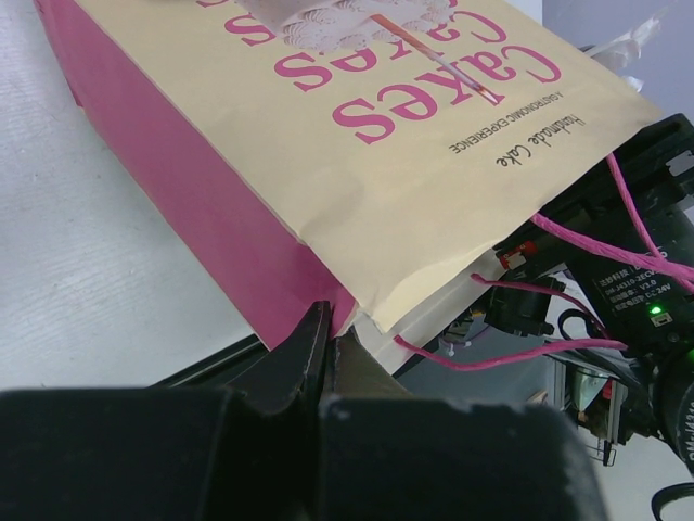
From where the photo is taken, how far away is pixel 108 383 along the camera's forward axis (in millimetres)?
338

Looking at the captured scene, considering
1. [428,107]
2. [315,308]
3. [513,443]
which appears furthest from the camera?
[428,107]

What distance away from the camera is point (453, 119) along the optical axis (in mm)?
155

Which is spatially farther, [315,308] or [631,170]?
[631,170]

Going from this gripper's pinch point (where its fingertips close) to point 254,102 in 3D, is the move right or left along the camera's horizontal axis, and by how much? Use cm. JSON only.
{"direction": "left", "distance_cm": 2.7}

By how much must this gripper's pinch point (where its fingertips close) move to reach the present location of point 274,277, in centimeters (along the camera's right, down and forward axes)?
(-2.0, -1.3, 0.3)

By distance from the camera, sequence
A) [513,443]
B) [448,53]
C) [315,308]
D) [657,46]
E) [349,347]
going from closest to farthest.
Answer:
[513,443]
[349,347]
[315,308]
[448,53]
[657,46]

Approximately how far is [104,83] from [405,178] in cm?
15.5

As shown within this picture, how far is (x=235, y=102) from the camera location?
14.8cm

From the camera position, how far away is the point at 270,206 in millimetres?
126

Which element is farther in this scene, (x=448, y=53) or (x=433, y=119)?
(x=448, y=53)

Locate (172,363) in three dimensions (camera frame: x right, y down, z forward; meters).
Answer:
(-0.149, 0.085, 0.368)

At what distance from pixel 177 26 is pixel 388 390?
6.68 inches

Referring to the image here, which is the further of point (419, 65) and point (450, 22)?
point (450, 22)

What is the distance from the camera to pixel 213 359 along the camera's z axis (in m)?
0.39

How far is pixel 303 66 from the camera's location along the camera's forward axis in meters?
0.16

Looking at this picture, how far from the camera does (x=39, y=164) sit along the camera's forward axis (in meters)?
0.28

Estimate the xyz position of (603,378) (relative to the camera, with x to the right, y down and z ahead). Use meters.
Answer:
(0.629, 0.274, 1.026)

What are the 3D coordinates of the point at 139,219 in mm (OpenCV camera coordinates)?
(-159, -35, 328)

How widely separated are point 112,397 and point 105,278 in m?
0.33

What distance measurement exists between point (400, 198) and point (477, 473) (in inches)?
4.20

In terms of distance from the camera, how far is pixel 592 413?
4.290ft

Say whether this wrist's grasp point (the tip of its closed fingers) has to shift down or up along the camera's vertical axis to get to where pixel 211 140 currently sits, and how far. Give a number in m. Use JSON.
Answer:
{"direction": "up", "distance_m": 0.058}

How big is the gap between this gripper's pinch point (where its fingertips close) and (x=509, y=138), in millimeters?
91

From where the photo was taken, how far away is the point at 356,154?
5.45 inches

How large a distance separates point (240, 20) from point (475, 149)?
0.11 m
